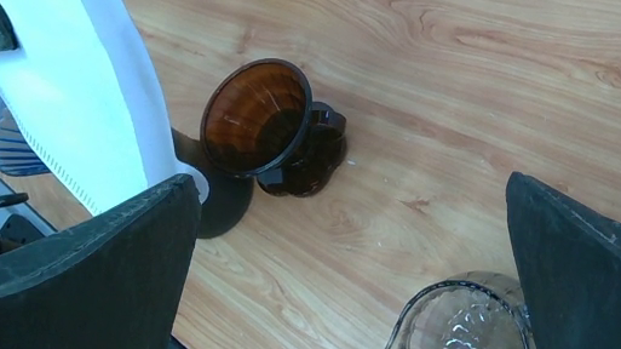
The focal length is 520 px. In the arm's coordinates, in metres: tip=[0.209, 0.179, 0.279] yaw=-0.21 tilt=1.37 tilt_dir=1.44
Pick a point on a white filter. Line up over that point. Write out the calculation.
White filter: at (74, 83)
Spot straight below the gripper: (463, 287)
Offset right in the picture ≈ -0.053 m
Offset up in the picture ≈ 0.019 m
Picture right, in the arm's axes = (cos(yaw), sin(yaw)) = (cos(-0.21), sin(-0.21)) = (0.978, -0.208)
Picture up, in the arm's axes = (-sin(yaw), cos(yaw)) = (0.208, 0.978)
Move = offset right × picture right + offset up × picture up = -0.053 × (0.978, -0.208) + 0.019 × (0.208, 0.978) = (-0.048, 0.030) m
Goal = tip + move = (0.209, 0.179) + (-0.048, 0.030) = (0.161, 0.209) m
Length of the move = √((-0.048)² + 0.030²) = 0.057 m
Lined up before moving (within 0.02 m)? 0.057 ≥ 0.02, so no
